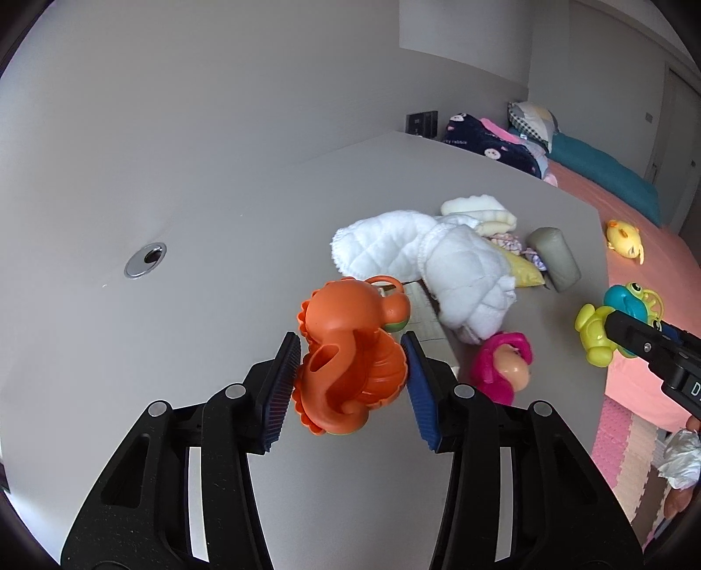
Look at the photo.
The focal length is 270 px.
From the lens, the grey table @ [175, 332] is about 18.9cm away.
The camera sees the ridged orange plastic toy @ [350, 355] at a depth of 10.0cm.
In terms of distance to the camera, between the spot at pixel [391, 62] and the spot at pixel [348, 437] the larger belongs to the spot at pixel [391, 62].
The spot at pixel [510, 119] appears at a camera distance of 139.9cm.
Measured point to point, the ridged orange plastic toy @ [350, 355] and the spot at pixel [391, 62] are 61.1cm apart.
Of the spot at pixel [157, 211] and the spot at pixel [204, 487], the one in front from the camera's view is the spot at pixel [204, 487].
